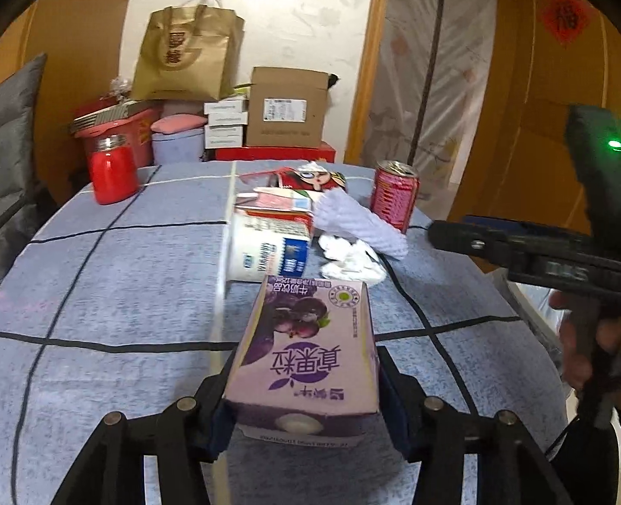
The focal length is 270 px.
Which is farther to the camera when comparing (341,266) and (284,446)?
(341,266)

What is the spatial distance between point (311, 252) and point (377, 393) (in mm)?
190

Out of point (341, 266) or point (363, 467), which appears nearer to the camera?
point (363, 467)

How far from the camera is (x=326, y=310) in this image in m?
0.110

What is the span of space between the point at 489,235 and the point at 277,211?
16.2cm

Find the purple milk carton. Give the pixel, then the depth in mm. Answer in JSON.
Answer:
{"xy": [305, 352], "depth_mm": 90}

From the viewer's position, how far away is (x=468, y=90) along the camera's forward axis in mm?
1115

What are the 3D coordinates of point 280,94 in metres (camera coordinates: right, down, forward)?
(-0.093, -0.495, 0.718)

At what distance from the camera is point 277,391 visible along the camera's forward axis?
0.075m

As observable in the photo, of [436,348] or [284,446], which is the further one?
[436,348]

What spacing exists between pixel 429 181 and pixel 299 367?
1618mm

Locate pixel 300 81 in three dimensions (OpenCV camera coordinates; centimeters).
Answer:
(-3.0, -53.8, 70.7)

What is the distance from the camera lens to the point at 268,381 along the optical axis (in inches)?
3.05

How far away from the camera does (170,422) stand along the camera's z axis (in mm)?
56

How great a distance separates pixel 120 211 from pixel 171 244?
14.6cm

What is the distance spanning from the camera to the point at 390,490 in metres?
0.090

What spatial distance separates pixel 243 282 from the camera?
0.211 m

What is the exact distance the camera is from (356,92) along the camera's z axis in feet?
2.907
